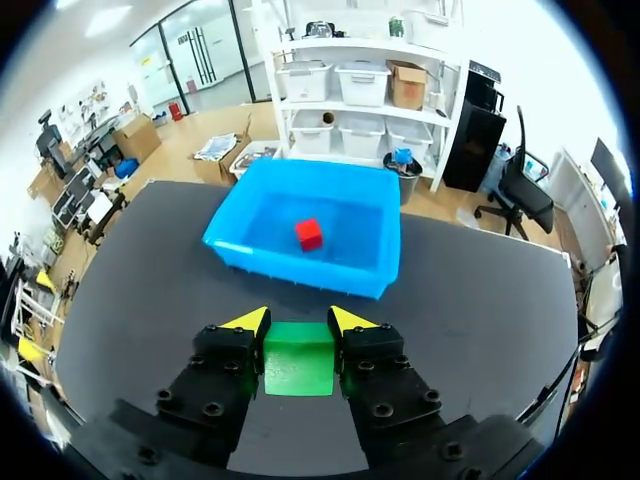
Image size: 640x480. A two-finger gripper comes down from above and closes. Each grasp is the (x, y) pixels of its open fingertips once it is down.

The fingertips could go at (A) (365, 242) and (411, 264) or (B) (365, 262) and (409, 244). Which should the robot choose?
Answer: A

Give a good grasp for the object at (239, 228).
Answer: [[279, 291], [293, 252]]

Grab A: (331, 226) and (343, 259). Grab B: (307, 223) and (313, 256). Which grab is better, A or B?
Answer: B

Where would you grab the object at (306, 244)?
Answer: [[291, 244], [327, 234]]

